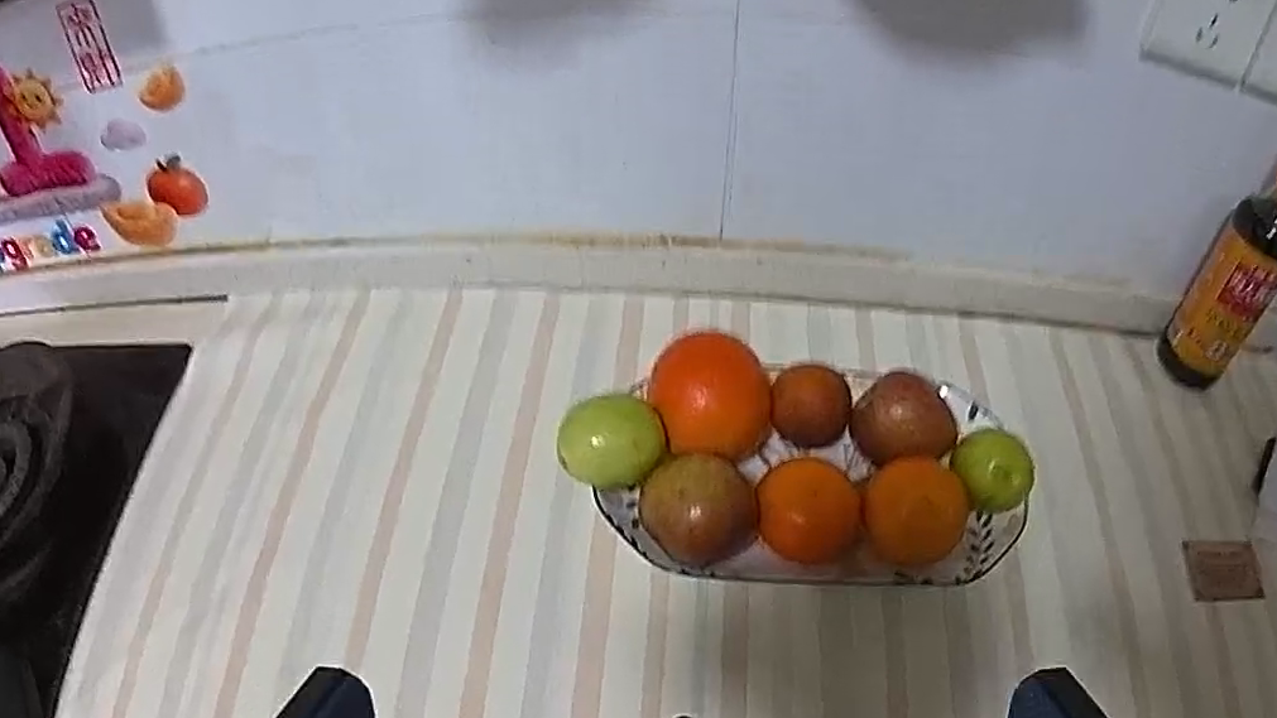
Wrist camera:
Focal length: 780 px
[request] If this photo were mirrored top-to-bottom, would the green fruit at (608,439) appear on the right or left of the dark bottle at (1261,240)?
[reply] left
[request] Treating the image as a 2D array with row 0 at the bottom, is the dark bottle at (1261,240) in a higher-numbered row than the green fruit at (608,439)?
[reply] yes
[request] Suppose someone exchanges the positions of the green fruit at (608,439) and the dark bottle at (1261,240); where would the green fruit at (608,439) sit relative to the dark bottle at (1261,240) in the photo, right or left?
[reply] right
